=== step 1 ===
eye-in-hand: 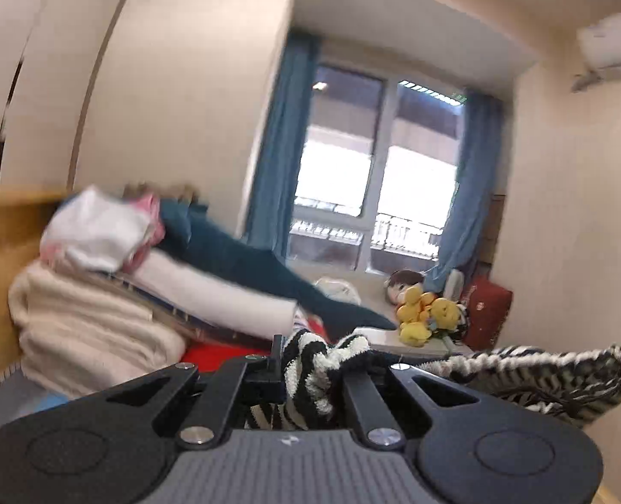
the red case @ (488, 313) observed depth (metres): 1.5
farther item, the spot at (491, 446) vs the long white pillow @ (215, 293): long white pillow @ (215, 293)
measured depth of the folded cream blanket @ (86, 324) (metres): 0.8
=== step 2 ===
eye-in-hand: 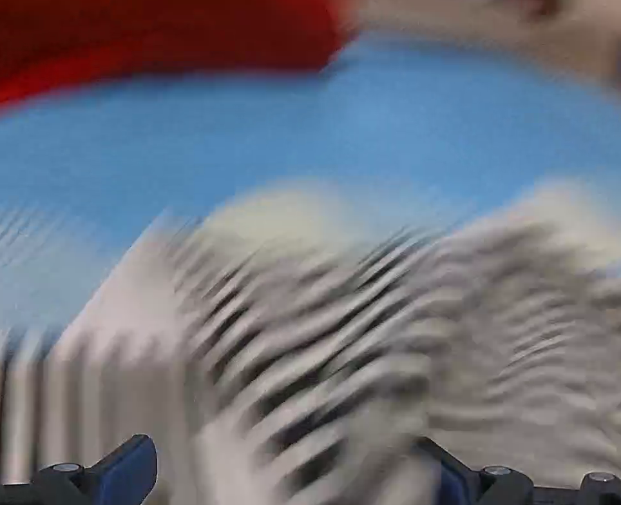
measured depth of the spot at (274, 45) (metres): 0.6
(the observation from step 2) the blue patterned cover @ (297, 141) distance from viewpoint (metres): 0.5
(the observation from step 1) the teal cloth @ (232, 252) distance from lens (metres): 1.1
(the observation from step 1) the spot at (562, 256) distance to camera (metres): 1.3
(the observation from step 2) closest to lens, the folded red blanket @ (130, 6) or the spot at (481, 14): folded red blanket @ (130, 6)
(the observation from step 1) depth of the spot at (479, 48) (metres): 1.5
